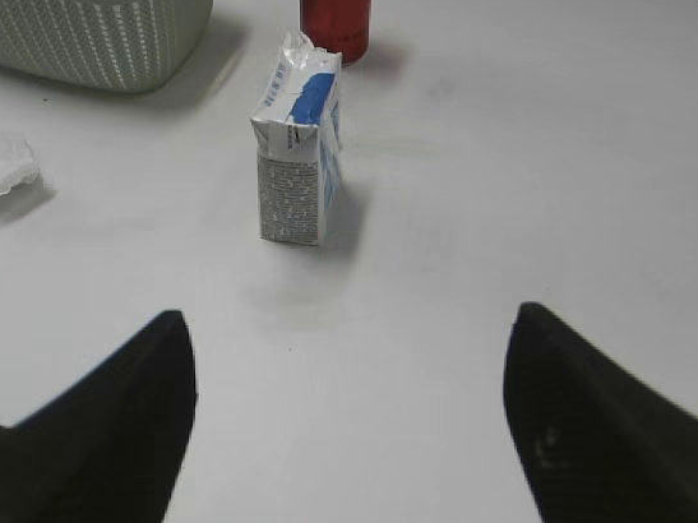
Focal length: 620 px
Farther one, the spot at (687,51) or the spot at (310,180)? spot at (687,51)
camera to the spot at (467,268) distance pls
Measure in cm. Digits only. 38.2
Of the spot at (400,97) and the spot at (586,411), which is a longer way from the camera? spot at (400,97)
80cm: is the spot at (336,5) farther than that from the camera? Reply YES or NO. NO
What's the distance from my viewpoint to the spot at (5,52)? Measure in cm. Digits only. 44.2
Estimate how far the spot at (310,180) lies from the spot at (400,97) in the physical scene. Measure in cm. Digits only. 16.9
I'm wondering how far the spot at (5,52) is from the spot at (687,51). Measure in cm. Digits only. 53.4
